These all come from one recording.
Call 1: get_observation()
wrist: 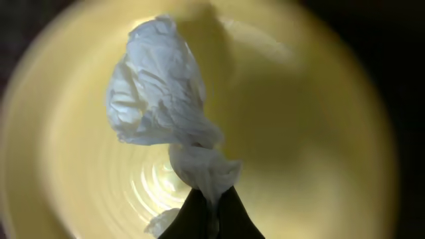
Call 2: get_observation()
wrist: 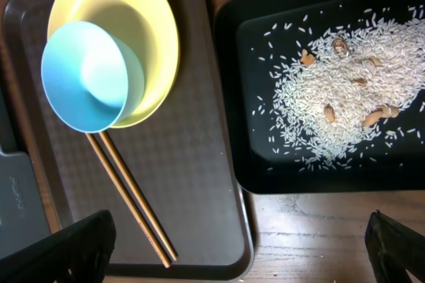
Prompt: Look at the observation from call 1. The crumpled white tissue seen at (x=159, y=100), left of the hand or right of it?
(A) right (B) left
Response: (B)

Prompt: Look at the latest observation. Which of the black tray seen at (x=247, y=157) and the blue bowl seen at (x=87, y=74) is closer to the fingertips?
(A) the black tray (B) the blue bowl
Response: (A)

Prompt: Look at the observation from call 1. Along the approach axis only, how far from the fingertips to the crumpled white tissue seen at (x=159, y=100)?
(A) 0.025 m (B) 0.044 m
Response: (A)

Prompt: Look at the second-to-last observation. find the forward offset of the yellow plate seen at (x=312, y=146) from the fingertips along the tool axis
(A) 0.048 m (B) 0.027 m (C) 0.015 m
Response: (B)

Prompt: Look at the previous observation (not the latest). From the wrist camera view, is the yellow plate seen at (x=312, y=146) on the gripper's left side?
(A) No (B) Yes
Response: (A)

